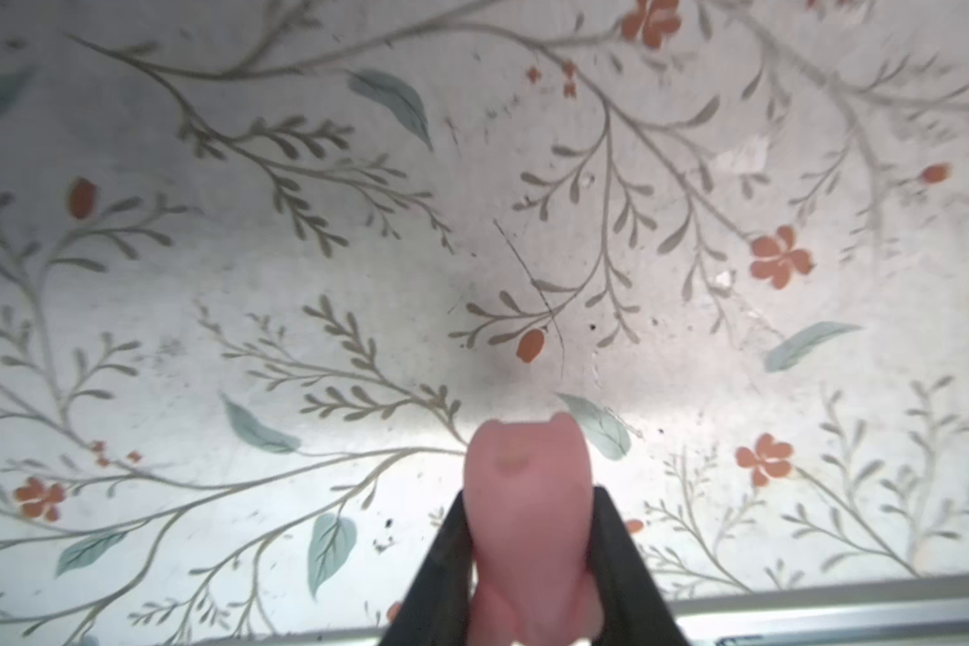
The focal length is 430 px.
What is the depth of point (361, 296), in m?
0.13
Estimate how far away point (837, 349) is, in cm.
13.5
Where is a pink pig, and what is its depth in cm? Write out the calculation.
Pixel: (527, 492)
Endpoints: (471, 535), (589, 531)
Apparent size = √((589 − 471)² + (535 − 531)²) = 118 px
Actual size ≈ 2.2 cm
Depth = focal length × actual size / apparent size = 430 × 2.2 / 118 = 8.0 cm
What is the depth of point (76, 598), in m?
0.15
